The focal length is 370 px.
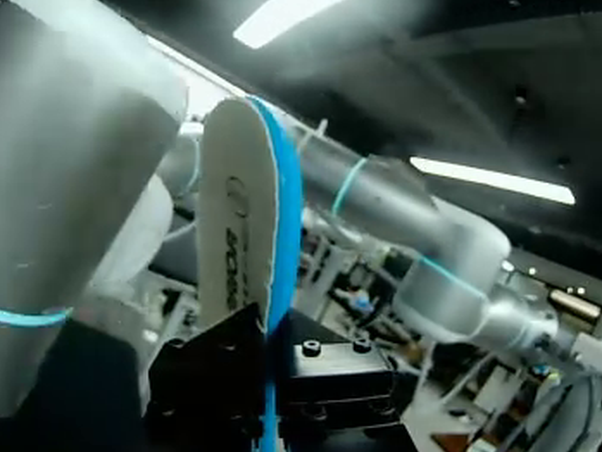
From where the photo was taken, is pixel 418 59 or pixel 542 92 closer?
pixel 542 92

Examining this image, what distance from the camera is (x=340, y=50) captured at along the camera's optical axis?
3.21m

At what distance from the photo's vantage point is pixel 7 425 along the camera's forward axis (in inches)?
12.80

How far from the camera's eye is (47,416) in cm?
39.9

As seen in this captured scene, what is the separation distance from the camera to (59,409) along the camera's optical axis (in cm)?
43.1

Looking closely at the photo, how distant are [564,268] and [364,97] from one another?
3956mm

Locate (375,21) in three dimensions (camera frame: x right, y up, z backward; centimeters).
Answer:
(64.1, 163.9, -260.0)

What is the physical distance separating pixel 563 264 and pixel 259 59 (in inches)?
205.12

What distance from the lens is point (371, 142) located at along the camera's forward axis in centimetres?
485.0

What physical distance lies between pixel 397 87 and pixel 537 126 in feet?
4.74

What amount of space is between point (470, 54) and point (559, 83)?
77.9cm

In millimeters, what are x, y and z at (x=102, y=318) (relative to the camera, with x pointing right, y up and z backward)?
(-507, -257, -832)

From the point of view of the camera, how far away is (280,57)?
3.81 meters

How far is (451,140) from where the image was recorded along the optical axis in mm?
3791

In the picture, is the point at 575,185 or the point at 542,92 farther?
the point at 575,185

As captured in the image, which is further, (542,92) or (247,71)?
(247,71)

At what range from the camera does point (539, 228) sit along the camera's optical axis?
4495 mm
